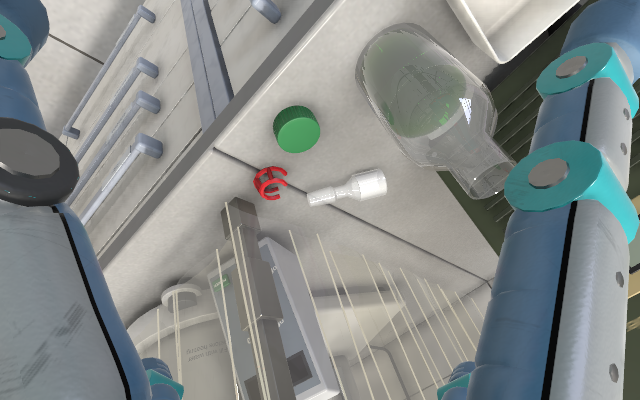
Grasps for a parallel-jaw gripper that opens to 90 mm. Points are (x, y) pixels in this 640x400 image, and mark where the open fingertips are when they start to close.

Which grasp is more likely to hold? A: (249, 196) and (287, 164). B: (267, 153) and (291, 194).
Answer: B

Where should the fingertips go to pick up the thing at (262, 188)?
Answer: [[244, 174], [289, 186]]

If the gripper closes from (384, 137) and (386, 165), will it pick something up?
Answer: No

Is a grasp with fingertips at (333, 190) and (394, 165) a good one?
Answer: Yes

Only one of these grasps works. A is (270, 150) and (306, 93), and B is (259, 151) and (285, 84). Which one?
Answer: A

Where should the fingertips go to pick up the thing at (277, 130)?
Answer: [[265, 138], [324, 113]]

